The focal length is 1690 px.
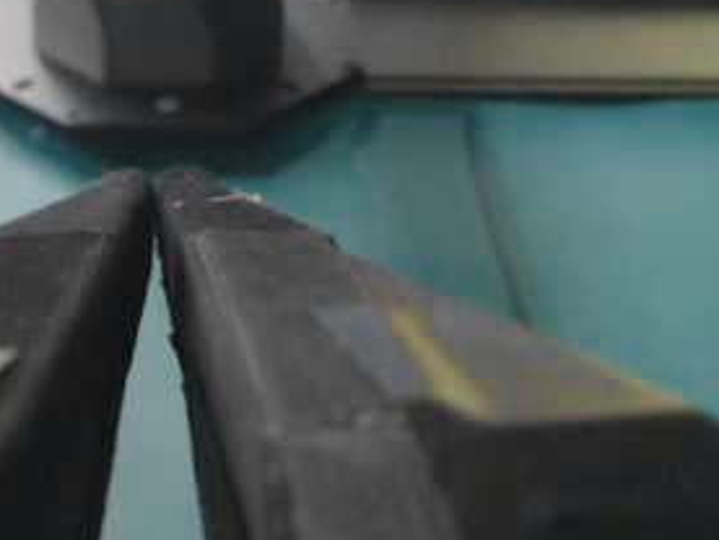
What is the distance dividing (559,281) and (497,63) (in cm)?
17.5

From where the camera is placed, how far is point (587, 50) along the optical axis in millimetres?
826

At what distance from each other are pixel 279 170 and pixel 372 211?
0.154ft

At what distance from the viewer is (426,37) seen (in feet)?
2.700

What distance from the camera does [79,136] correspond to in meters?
0.692

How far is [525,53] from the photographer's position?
2.682ft

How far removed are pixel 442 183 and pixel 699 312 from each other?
11.8 centimetres

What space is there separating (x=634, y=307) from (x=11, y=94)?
0.268 meters

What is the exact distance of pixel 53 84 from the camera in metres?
0.710

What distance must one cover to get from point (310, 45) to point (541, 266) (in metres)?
0.162

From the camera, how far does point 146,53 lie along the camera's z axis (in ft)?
2.244

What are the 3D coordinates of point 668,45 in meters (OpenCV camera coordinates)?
(0.150, -0.110, 0.838)

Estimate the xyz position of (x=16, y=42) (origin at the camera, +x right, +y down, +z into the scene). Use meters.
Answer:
(-0.153, -0.101, 0.742)

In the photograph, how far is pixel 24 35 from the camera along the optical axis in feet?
2.450

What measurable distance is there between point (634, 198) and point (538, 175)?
0.041 m

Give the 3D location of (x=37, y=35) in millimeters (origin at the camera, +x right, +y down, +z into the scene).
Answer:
(-139, -102, 720)

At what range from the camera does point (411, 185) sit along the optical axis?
2.316 ft

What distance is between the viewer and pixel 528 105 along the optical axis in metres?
0.778
